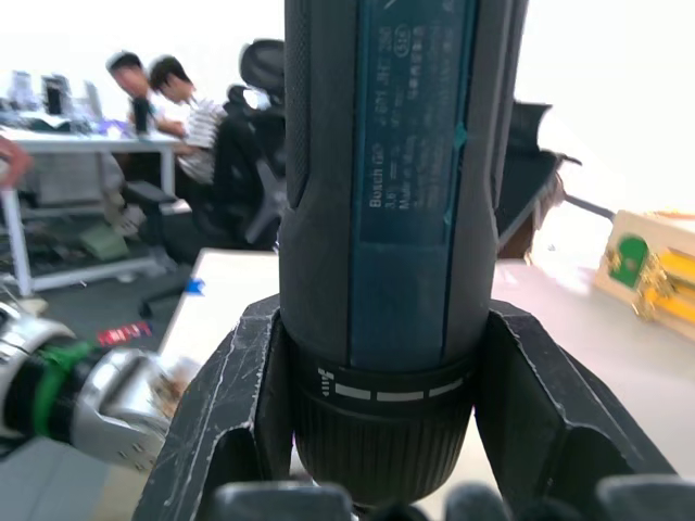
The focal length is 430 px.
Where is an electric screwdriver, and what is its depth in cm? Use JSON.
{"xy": [399, 84], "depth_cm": 5.7}
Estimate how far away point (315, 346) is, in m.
0.070
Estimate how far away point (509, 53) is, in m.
0.060
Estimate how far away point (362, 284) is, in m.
0.064
